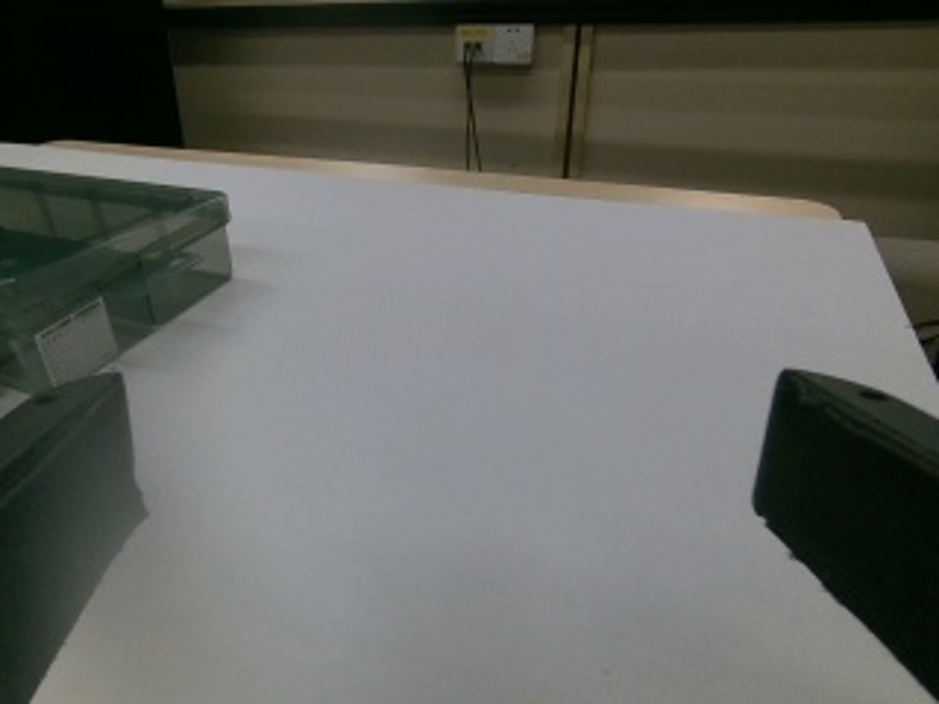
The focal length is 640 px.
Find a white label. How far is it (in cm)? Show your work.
Position in the image: (74, 341)
Endpoints: (41, 356), (109, 329)
Size in the image = √((109 − 41)² + (356 − 329)²) = 73 px
True size ≈ 3.1 cm
Distance = focal length × true size / size in the image = 640 × 3.1 / 73 = 27.2 cm
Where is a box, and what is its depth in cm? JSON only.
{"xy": [83, 271], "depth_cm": 26.4}
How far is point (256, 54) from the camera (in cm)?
162.6
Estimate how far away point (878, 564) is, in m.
0.071
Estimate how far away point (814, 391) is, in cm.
8.2
